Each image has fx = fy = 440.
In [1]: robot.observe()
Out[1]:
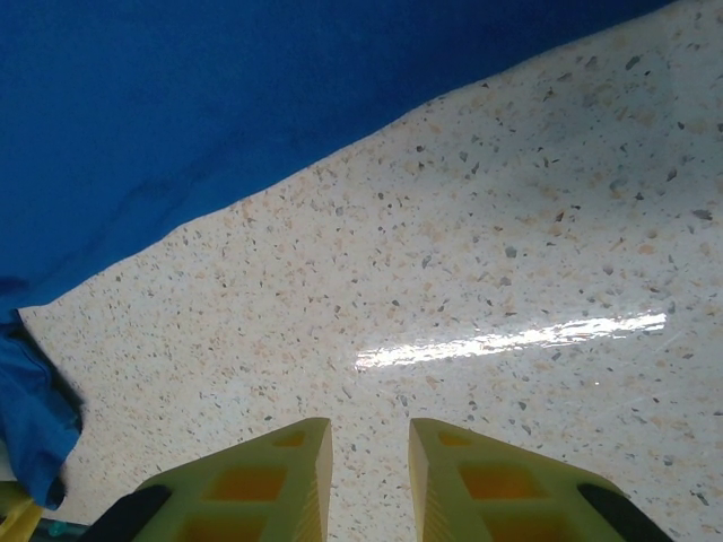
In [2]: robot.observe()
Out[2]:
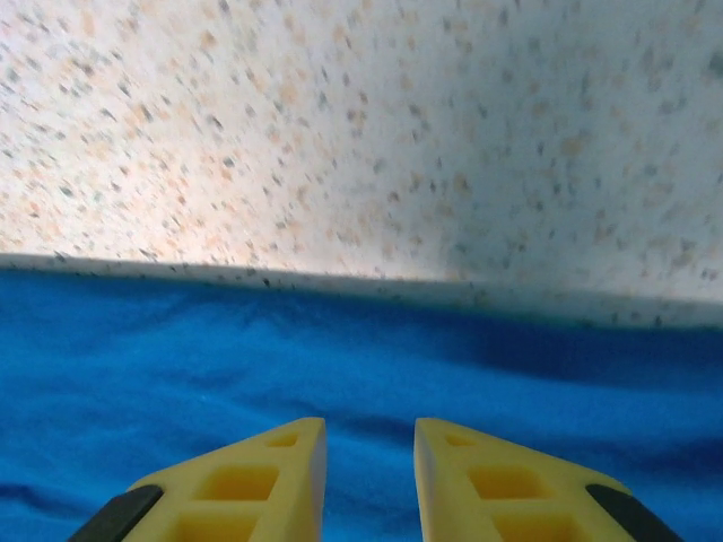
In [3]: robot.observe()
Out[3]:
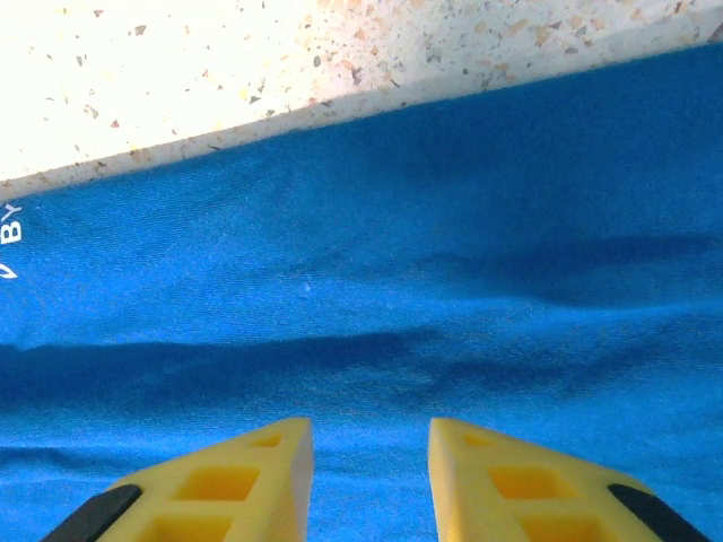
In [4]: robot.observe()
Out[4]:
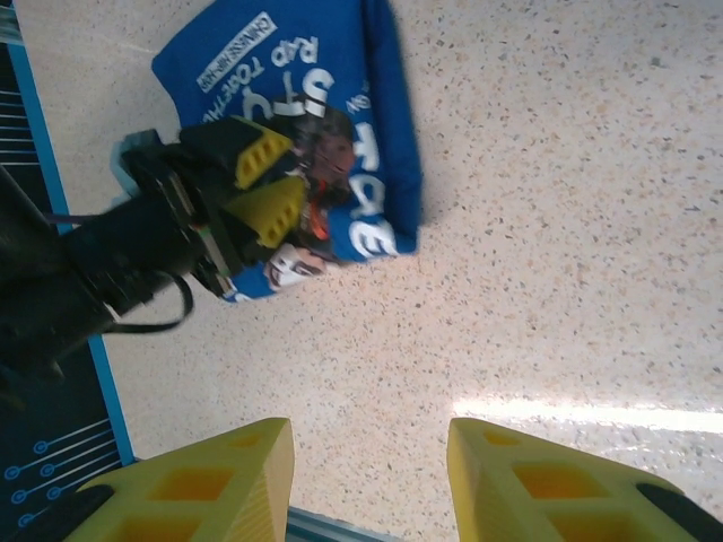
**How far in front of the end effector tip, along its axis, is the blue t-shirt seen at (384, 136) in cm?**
~21.9 cm.

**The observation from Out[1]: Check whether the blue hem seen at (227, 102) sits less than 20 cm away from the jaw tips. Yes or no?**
Yes.

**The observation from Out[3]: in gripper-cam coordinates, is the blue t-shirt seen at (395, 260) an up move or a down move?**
Up.

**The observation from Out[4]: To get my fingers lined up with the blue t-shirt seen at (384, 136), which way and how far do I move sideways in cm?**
1.1 cm right.

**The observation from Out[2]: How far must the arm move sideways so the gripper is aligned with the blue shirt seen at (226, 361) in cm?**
4.4 cm left.

